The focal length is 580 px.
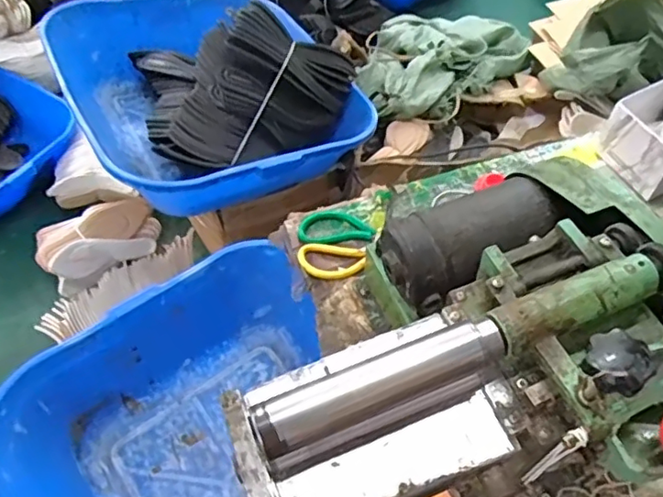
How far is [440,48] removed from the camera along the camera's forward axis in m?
1.454

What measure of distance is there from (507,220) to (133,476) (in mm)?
688

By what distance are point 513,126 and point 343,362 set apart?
1170mm

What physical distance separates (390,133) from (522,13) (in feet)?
4.115

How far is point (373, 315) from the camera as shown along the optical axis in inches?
27.70

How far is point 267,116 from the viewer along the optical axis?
110.0 centimetres

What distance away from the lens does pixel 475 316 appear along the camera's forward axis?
455 mm

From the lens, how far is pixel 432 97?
133.6cm

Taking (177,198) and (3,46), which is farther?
(3,46)

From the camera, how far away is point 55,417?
84.5 centimetres

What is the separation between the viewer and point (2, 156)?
5.670 ft

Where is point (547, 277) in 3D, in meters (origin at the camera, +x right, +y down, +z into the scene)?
(0.172, 0.023, 0.450)

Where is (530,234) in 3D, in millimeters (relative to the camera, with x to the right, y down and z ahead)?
(187, -13, 535)

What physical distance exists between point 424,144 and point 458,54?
283 millimetres

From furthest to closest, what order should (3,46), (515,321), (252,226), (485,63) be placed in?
(3,46) > (485,63) > (252,226) > (515,321)

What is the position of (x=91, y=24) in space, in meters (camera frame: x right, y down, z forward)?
(-0.501, -0.468, 1.223)

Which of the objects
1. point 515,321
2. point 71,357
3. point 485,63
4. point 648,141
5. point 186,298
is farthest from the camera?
point 485,63

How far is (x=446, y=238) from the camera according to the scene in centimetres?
53.0

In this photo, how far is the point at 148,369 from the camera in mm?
928

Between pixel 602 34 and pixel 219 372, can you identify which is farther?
pixel 602 34

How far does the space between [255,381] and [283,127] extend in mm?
481

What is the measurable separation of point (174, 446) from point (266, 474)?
57.4 centimetres

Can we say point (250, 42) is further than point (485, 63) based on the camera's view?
No
